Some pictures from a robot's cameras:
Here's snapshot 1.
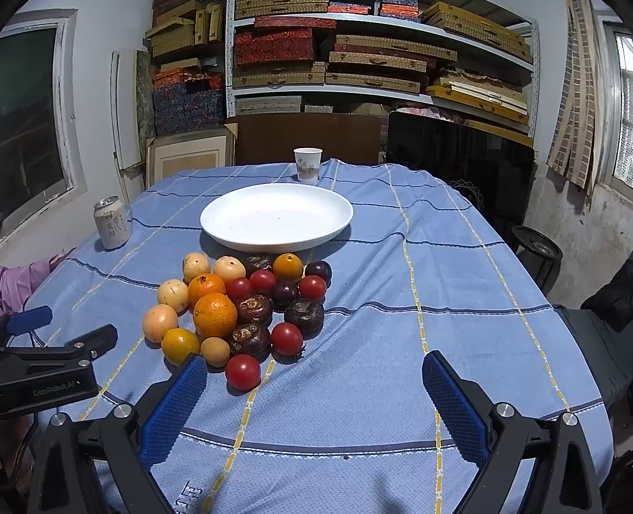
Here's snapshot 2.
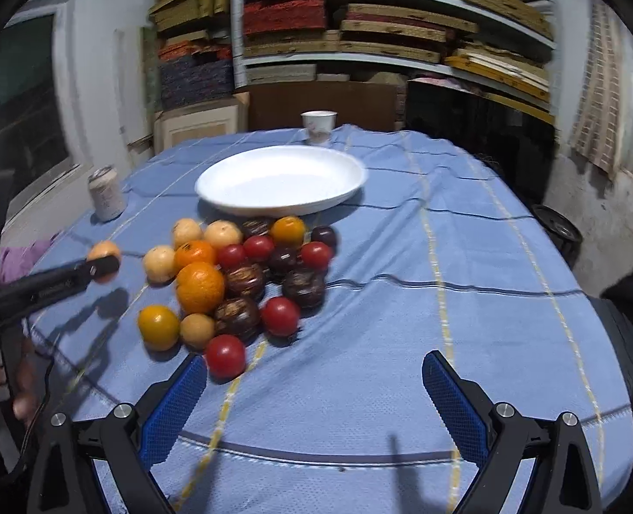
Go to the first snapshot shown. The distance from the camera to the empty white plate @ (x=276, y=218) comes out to 47.3 cm.
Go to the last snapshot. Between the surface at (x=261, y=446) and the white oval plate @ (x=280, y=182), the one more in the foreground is the surface at (x=261, y=446).
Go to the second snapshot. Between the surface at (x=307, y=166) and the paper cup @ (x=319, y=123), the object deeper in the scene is the paper cup @ (x=319, y=123).
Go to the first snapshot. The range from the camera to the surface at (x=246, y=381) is 19.6 cm.
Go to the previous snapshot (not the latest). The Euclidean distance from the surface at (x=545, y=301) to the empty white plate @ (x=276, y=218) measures 47.0 cm.
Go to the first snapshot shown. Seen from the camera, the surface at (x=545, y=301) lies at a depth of 28.6 cm.
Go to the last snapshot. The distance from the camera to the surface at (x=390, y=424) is 14.2 cm.
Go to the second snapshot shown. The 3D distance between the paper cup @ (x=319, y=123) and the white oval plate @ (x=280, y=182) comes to 25.1 cm.
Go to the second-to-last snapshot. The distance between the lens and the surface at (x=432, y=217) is 51.4 cm.
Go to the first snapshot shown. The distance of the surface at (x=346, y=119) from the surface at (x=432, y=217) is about 109.0 cm.
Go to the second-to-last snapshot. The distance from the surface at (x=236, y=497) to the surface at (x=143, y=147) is 193.4 cm.
